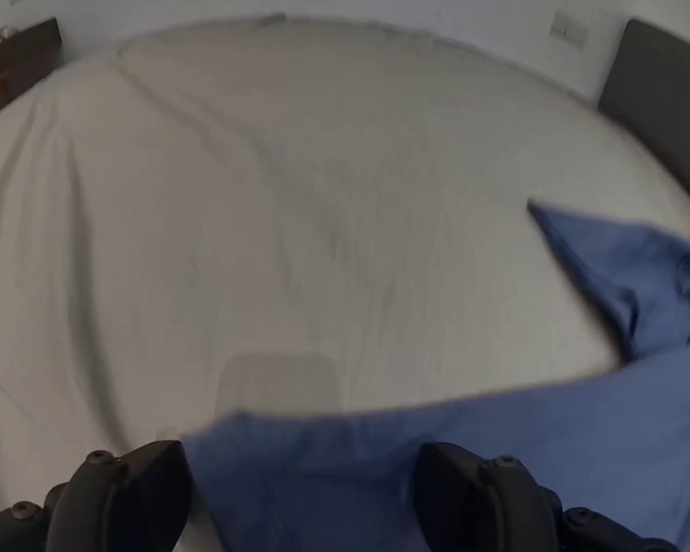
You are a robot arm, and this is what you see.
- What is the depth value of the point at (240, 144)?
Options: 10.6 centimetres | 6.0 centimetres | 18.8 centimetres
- 18.8 centimetres
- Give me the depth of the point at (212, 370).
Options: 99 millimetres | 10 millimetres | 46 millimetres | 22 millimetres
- 99 millimetres
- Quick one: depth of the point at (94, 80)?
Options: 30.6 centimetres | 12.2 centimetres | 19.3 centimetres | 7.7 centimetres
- 30.6 centimetres
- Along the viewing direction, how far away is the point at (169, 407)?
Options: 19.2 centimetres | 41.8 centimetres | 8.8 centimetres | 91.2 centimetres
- 8.8 centimetres
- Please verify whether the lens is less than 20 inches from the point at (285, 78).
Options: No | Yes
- Yes
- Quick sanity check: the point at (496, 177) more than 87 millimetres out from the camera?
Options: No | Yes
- Yes
